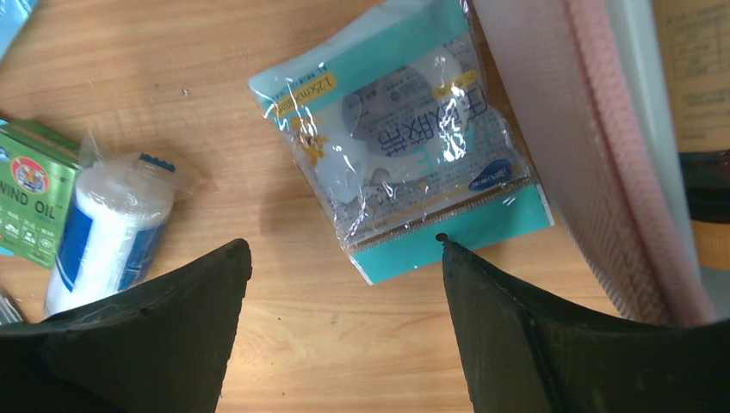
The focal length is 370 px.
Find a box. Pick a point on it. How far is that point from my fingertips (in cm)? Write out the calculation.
Where the fingertips would meet: at (346, 249), depth ~ 14.9 cm
Box: at (39, 155), depth ~ 13.9 cm
Forward = object depth - fingertip depth = 13.9 - 14.9 = -1.0 cm
Right of the fingertips ~ -11.6 cm
Down from the fingertips ~ -3.7 cm
Total distance = sqrt(forward**2 + right**2 + down**2) = sqrt((-1.0)**2 + (-11.6)**2 + (-3.7)**2) = 12.2 cm
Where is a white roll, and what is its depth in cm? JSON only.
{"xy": [122, 200], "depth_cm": 13.1}
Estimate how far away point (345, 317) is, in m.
0.175
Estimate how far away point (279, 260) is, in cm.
16.6
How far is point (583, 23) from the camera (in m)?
0.048
